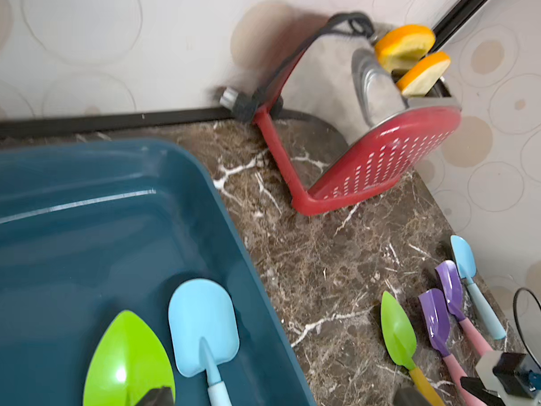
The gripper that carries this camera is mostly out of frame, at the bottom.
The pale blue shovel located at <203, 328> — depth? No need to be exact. 0.31 metres
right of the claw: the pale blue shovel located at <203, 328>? Nope
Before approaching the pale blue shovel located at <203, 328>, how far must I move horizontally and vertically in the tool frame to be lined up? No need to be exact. Left: 0.08 metres / down: 0.14 metres
